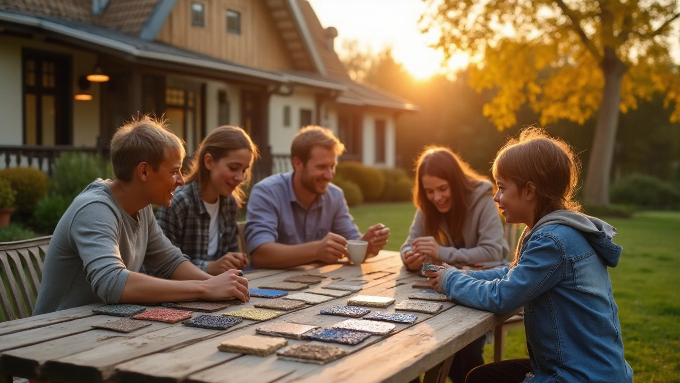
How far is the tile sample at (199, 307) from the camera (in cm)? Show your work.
Endpoints: (172, 303), (225, 308)
Actual size: about 21.6 cm
Size in pixels = sqrt((225 - 172)^2 + (308 - 303)^2) = 53 px
Focal length: about 630 px
Distance from the camera = focal length * actual size / size in pixels = 630 * 21.6 / 53 = 256.8 cm
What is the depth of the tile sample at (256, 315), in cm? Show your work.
Endpoints: (225, 312), (275, 317)
Actual size: about 19.9 cm
Size in pixels = sqrt((275 - 225)^2 + (317 - 312)^2) = 50 px
Distance from the camera = focal length * actual size / size in pixels = 630 * 19.9 / 50 = 250.7 cm
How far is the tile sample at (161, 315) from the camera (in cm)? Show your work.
Endpoints: (131, 317), (192, 312)
Actual size: about 23.2 cm
Size in pixels = sqrt((192 - 131)^2 + (317 - 312)^2) = 61 px
Distance from the camera = focal length * actual size / size in pixels = 630 * 23.2 / 61 = 239.6 cm
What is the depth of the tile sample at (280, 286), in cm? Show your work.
Endpoints: (264, 284), (307, 287)
Actual size: about 21.7 cm
Size in pixels = sqrt((307 - 264)^2 + (287 - 284)^2) = 43 px
Distance from the camera = focal length * actual size / size in pixels = 630 * 21.7 / 43 = 317.9 cm
